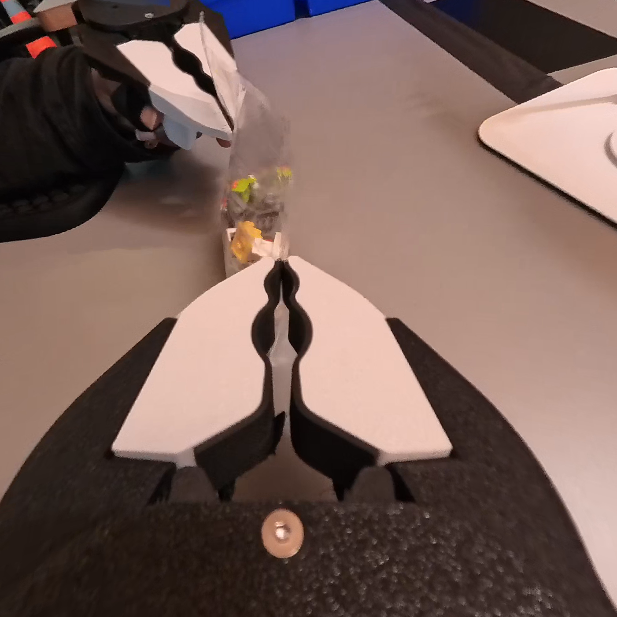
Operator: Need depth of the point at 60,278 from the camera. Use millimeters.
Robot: Roughly 271 millimeters
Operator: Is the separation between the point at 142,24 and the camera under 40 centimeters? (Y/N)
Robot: Y
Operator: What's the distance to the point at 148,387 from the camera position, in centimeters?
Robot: Roughly 7.5 centimeters
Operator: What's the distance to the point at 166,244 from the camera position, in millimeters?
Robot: Roughly 278 millimeters
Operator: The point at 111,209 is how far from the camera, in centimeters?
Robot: Roughly 31.4 centimeters
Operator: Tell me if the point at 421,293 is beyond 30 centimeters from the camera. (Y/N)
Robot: N
